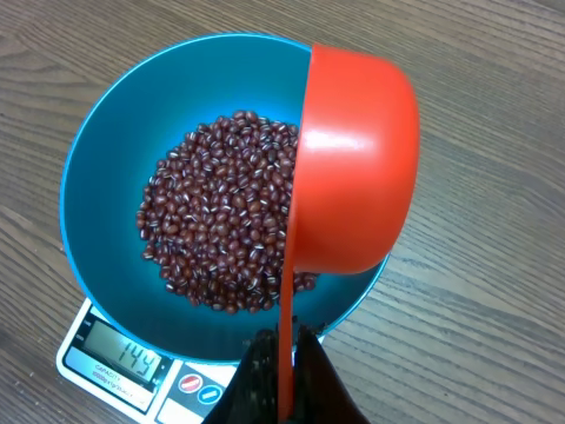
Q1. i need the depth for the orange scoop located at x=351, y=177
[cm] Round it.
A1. 10 cm.

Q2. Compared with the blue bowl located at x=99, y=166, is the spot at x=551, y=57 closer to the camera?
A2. No.

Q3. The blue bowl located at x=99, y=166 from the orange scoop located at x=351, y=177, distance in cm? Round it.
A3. 16 cm.

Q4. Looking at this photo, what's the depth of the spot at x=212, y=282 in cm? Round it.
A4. 23 cm.

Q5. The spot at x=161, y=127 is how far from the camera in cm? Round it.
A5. 24 cm.

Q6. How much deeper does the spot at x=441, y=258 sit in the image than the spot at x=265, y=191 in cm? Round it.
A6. 4 cm.

